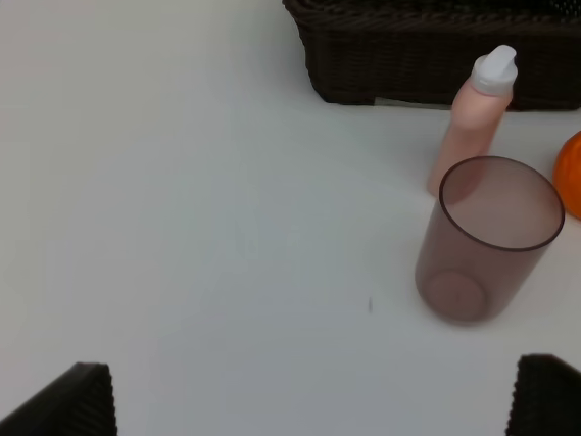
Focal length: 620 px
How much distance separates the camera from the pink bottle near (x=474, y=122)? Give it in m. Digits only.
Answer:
0.410
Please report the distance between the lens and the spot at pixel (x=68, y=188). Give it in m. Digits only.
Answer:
0.461
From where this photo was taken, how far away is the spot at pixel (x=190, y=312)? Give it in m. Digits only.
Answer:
0.405
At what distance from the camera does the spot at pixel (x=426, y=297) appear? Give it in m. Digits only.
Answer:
0.408
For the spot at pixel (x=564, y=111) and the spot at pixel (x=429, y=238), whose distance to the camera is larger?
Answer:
spot at pixel (x=564, y=111)
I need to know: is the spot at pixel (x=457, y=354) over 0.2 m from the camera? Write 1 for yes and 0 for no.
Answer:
1
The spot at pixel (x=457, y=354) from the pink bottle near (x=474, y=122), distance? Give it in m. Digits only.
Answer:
0.152
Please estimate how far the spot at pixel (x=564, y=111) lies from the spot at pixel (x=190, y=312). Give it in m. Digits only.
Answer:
0.362
